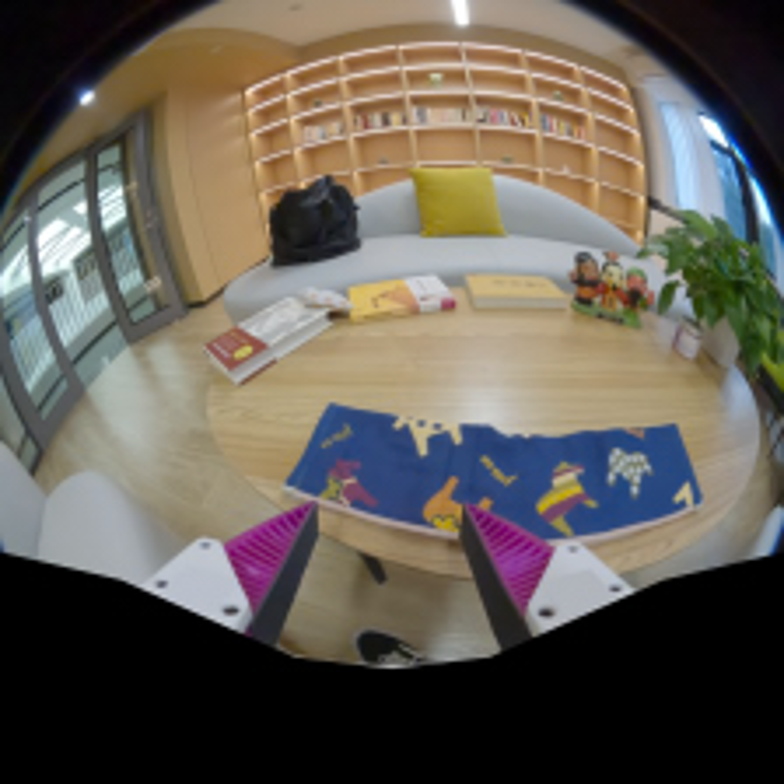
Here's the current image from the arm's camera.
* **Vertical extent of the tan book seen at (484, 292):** 3.1 cm
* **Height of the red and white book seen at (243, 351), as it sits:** 4.1 cm
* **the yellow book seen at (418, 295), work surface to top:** 2.5 cm
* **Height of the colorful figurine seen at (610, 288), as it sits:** 12.5 cm
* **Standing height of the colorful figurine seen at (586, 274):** 11.6 cm
